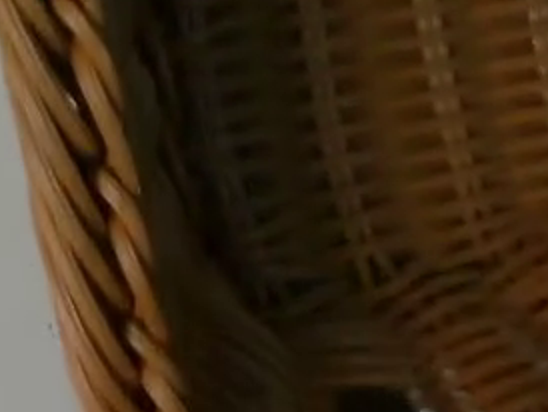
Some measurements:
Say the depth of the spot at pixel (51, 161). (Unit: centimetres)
17.3 cm

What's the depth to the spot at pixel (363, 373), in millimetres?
223 mm

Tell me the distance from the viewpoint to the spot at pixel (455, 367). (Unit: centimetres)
22.3 cm

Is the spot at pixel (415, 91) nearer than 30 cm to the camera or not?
yes

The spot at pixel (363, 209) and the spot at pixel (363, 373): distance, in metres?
0.033 m

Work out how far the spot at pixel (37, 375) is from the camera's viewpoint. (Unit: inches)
9.0 in

